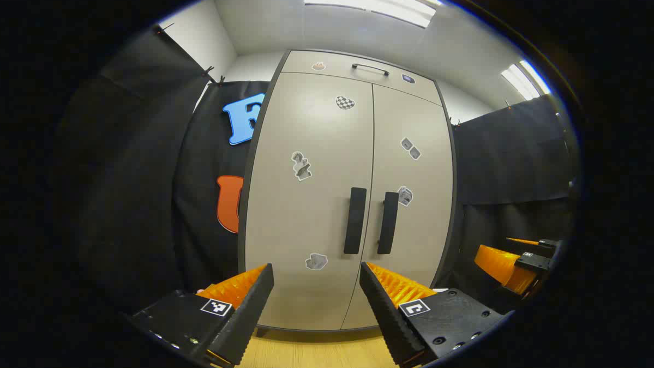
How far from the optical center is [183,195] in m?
0.592

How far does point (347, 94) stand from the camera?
365 millimetres

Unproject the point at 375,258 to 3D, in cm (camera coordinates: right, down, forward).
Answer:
(10.4, 17.9, 32.9)

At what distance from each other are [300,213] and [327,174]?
0.327 ft

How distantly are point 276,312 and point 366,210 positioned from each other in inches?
13.66

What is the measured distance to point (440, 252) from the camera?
345mm

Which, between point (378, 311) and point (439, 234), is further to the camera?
point (439, 234)

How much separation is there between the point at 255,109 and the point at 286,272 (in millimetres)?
849

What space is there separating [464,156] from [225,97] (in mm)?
1422

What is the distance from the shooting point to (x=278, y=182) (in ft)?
1.046

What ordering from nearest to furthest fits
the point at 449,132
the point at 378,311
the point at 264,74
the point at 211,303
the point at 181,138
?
1. the point at 211,303
2. the point at 378,311
3. the point at 449,132
4. the point at 181,138
5. the point at 264,74

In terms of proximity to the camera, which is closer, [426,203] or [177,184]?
[426,203]

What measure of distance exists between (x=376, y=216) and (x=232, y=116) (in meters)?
0.848

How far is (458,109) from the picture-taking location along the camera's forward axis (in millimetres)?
1152

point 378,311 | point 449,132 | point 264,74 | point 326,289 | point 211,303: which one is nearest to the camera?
point 211,303

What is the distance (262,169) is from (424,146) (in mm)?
371

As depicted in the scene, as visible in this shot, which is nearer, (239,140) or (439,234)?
(439,234)

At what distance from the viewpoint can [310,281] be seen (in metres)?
0.308

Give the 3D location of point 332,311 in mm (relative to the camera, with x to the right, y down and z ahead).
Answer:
(16, 337, 307)

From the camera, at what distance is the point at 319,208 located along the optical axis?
0.326 m

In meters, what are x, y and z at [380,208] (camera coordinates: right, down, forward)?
(0.109, 0.056, 0.339)

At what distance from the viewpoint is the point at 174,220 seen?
1.831 feet

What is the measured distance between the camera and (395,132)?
364 mm
